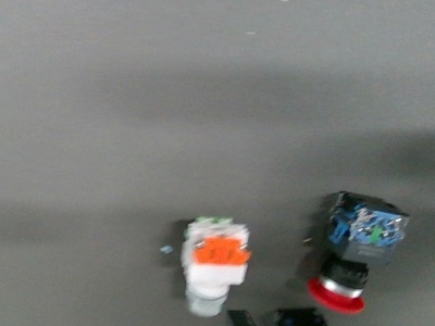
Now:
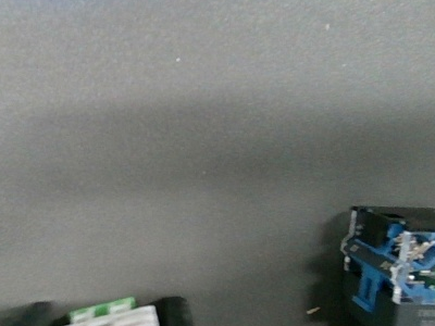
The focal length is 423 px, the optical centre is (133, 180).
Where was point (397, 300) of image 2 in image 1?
[350, 239]
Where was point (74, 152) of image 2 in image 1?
[207, 140]
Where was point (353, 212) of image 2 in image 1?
[341, 194]
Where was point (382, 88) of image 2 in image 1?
[371, 133]
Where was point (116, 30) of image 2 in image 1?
[244, 83]
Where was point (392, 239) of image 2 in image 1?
[356, 211]
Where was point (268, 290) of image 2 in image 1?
[286, 226]
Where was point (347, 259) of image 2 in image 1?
[331, 217]
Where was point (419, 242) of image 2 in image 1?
[368, 214]
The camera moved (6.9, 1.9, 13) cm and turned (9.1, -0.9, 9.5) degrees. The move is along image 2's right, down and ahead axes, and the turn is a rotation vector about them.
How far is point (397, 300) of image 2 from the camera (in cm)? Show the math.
Match in image 1: (350, 239)
Lens distortion: small
With the camera's turn undone = (350, 239) rotated by (-9.1, 0.9, -9.5) degrees = (378, 271)
Disparity in y = 271 - 300 = -29 px
Pixels from centre = 271 - 180 = 91 px
Depth = (focal length × move down - pixels from centre × move ahead) / disparity = (423 × 1.9 - 91 × 13) / (-29) = (803.7 - 1183) / (-29) = -379.3 / (-29) = 13.1 cm
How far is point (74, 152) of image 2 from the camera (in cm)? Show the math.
Match in image 1: (207, 140)
Lens distortion: small
With the camera's turn undone = (207, 140) rotated by (-9.1, 0.9, -9.5) degrees = (211, 195)
Disparity in x = 211 - 74 = 137 px
Pixels from centre = 211 - 133 = 78 px
Depth = (focal length × move right - pixels from centre × move ahead) / disparity = (423 × 6.9 - 78 × 13) / 137 = (2918.7 - 1014) / 137 = 1904.7 / 137 = 13.9 cm
